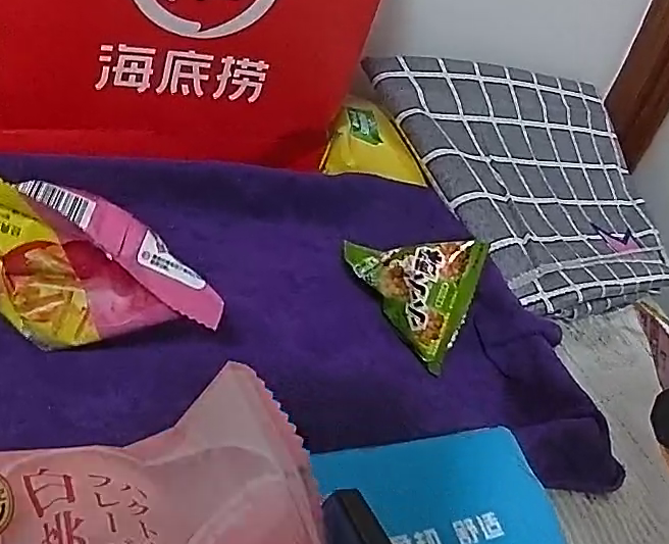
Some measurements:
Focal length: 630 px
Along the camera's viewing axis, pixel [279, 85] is 35.3 cm out.
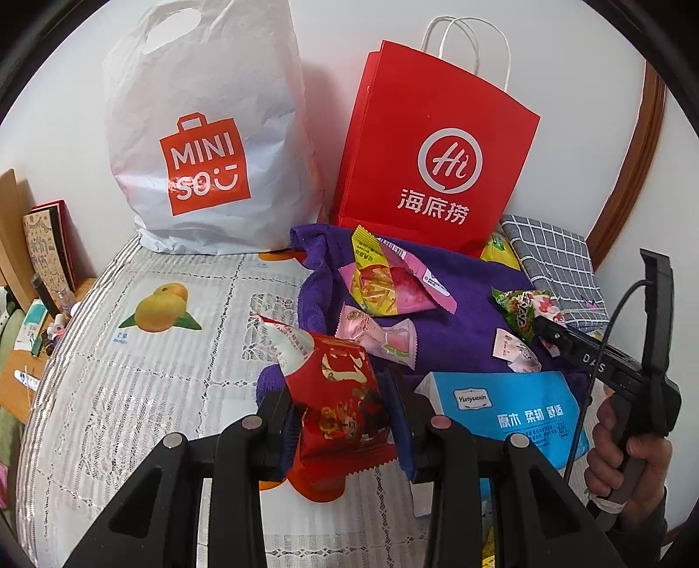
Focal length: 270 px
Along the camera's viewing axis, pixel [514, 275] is 35.8 cm out.
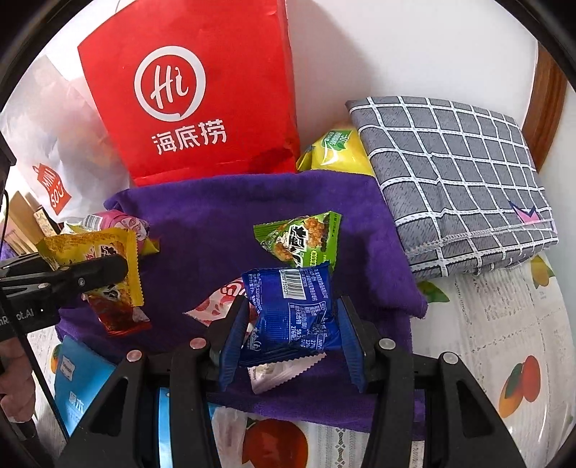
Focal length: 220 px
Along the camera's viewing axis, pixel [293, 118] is 20.9 cm out.
